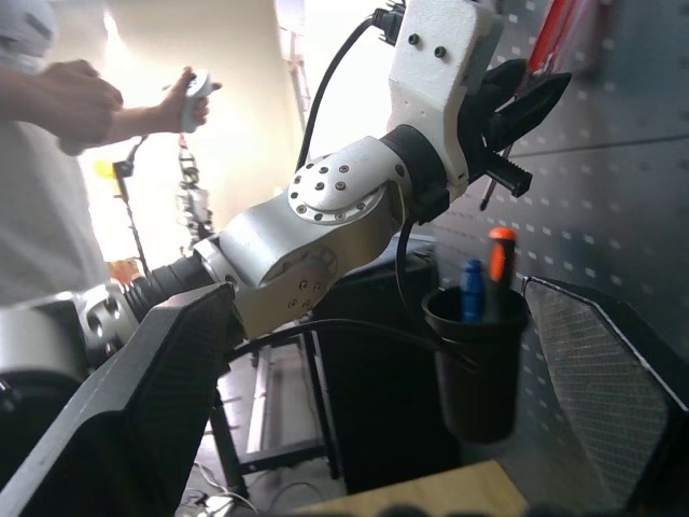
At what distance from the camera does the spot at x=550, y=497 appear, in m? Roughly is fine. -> Somewhere near 0.41 m.
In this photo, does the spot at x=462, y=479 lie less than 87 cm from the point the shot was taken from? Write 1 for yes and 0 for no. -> 1
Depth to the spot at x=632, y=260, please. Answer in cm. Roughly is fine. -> Roughly 25 cm.
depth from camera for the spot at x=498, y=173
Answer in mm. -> 284 mm or so.
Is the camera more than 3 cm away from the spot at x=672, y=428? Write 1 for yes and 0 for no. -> 1
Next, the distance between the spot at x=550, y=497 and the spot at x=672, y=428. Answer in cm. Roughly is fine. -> I get 44 cm.
